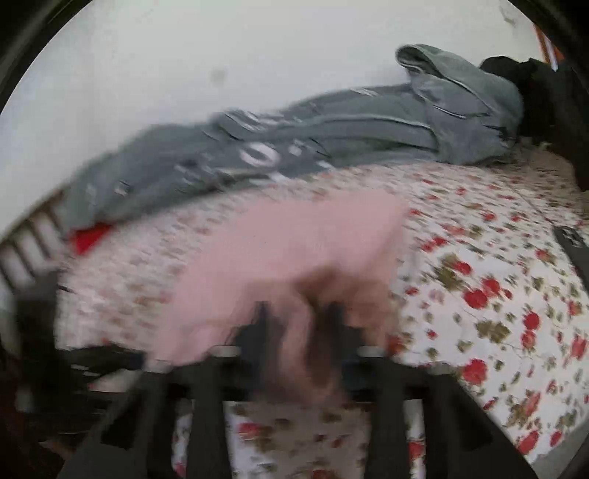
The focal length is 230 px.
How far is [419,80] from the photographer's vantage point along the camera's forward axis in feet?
1.381

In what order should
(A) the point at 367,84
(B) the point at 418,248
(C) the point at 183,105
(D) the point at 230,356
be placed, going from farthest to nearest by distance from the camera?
(C) the point at 183,105, (A) the point at 367,84, (B) the point at 418,248, (D) the point at 230,356

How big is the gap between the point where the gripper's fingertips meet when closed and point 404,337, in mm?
82

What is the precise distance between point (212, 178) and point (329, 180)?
0.337 metres

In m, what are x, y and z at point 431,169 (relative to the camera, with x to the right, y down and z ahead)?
(0.298, -0.184, 0.430)

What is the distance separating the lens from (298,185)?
1.682ft

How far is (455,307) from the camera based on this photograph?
0.143 m

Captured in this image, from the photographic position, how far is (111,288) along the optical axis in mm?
330

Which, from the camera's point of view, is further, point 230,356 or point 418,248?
point 418,248

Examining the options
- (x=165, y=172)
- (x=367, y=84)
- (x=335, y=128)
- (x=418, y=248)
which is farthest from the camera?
(x=367, y=84)

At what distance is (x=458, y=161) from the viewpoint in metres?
0.425

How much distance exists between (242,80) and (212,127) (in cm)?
31.8

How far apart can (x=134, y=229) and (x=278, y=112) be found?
62.5 centimetres

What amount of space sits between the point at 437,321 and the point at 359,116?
1.605ft

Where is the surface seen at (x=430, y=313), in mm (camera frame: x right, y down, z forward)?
(100, 48, 149)

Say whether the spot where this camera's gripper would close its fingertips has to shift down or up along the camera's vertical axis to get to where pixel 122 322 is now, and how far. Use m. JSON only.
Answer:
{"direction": "down", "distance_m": 0.068}

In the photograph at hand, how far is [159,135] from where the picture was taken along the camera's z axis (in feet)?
2.037

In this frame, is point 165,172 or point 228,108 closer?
point 165,172

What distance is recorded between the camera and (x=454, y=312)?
0.464ft

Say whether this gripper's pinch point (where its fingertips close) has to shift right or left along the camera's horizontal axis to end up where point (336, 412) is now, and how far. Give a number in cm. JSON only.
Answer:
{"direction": "right", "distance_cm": 2.4}

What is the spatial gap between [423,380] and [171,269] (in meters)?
0.362

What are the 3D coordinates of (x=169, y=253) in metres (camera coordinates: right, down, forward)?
(-0.254, 0.005, 0.390)

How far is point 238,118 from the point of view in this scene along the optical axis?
23.03 inches

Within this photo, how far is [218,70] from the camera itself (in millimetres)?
667

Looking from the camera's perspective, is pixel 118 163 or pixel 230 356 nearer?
pixel 230 356

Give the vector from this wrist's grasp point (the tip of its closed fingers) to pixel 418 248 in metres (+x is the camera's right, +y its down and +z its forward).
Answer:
(0.118, -0.038, 0.077)

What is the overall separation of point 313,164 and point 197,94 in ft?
2.244
